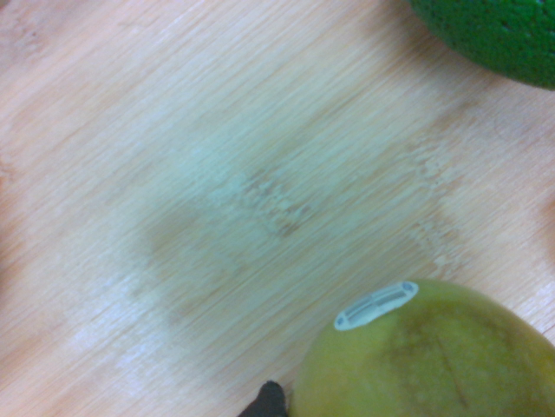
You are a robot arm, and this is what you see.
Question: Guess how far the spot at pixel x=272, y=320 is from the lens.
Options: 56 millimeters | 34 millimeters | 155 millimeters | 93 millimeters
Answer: 155 millimeters

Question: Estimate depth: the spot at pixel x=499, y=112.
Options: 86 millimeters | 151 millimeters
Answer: 151 millimeters

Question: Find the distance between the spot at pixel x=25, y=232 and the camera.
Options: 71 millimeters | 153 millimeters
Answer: 153 millimeters

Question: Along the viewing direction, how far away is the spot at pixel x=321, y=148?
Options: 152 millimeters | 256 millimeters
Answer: 152 millimeters

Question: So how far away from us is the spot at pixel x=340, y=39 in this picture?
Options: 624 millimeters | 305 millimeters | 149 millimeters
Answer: 149 millimeters

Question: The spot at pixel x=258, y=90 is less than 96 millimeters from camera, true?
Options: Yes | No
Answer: No

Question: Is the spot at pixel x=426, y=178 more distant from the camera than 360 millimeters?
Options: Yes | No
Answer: No

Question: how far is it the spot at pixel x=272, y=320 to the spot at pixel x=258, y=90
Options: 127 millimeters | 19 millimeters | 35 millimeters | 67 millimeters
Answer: 67 millimeters

